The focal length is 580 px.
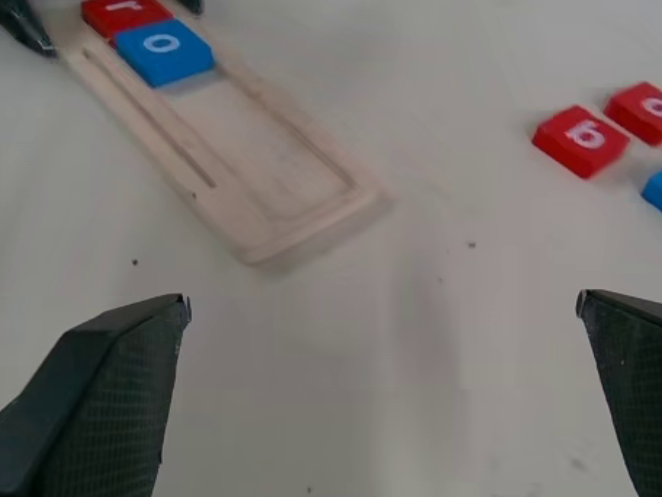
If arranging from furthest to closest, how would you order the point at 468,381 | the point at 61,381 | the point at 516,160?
the point at 516,160 > the point at 468,381 > the point at 61,381

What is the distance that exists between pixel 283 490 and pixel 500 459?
0.188 ft

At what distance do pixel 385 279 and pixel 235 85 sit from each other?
0.401 feet

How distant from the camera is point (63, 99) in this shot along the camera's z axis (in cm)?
24.4

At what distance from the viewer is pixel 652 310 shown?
0.270 feet

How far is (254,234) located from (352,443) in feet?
0.268

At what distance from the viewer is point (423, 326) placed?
177 millimetres

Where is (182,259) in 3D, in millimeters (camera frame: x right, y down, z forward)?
(-49, 4, 192)

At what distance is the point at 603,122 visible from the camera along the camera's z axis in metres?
0.246

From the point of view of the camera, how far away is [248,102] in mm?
249

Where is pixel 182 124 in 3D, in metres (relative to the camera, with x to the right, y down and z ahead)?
(-0.060, -0.050, 0.237)

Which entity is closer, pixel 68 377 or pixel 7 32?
pixel 68 377

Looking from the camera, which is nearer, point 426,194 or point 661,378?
point 661,378

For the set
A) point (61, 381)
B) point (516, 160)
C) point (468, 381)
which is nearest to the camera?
point (61, 381)

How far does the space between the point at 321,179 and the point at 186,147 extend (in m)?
0.055

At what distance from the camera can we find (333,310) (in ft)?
0.592

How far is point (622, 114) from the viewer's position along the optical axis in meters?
0.254

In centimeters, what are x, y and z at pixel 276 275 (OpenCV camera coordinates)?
(-1.8, 0.9, 18.9)

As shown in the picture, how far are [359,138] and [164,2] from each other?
0.139 metres

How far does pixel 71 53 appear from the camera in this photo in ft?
0.864

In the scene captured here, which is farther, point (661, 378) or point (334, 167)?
point (334, 167)

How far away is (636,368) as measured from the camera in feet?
0.269
